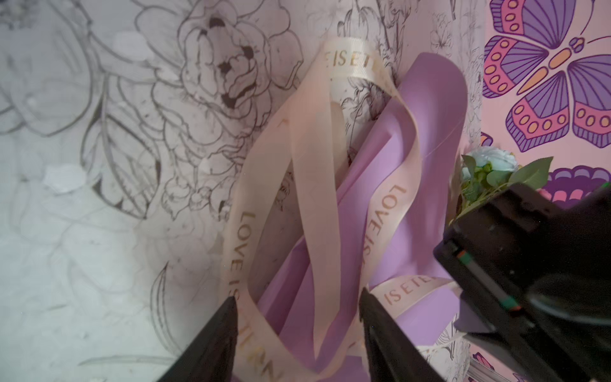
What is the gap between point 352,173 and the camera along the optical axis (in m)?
0.142

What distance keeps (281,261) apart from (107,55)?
0.136 metres

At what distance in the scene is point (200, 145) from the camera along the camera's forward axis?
0.112 metres

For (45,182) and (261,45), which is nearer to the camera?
(45,182)

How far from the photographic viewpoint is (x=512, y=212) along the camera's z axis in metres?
0.120

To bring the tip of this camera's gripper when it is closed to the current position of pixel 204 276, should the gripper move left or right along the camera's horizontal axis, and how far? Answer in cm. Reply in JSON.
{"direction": "left", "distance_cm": 5.3}

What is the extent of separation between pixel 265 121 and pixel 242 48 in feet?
0.125

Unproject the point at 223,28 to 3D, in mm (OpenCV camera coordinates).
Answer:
(-40, -77, 112)

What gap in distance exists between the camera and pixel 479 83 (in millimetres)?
357

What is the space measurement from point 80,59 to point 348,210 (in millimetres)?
142

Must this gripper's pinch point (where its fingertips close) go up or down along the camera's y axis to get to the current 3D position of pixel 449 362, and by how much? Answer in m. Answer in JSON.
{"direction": "down", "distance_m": 0.304}

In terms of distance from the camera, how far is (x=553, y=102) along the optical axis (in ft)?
1.124

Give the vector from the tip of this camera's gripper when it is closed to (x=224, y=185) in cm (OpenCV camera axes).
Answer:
(-4.2, -5.1, 2.8)

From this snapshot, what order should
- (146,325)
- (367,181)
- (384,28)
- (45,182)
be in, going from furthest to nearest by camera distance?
(384,28) → (367,181) → (146,325) → (45,182)

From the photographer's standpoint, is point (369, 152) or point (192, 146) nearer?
point (192, 146)

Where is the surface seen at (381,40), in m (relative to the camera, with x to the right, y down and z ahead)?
(0.072, -0.120, 0.190)

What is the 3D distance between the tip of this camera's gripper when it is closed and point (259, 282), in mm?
57

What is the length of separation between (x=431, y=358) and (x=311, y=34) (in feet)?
1.670

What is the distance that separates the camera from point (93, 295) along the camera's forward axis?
0.094 meters

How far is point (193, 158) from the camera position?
11.1 centimetres

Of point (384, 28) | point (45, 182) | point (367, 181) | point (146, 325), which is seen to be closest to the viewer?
point (45, 182)

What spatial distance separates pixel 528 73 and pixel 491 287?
43.1 centimetres

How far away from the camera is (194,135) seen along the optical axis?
0.110m

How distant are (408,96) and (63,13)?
0.631 feet

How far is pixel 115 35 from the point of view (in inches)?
3.46

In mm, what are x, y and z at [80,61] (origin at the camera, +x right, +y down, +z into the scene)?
(-85, -45, 83)
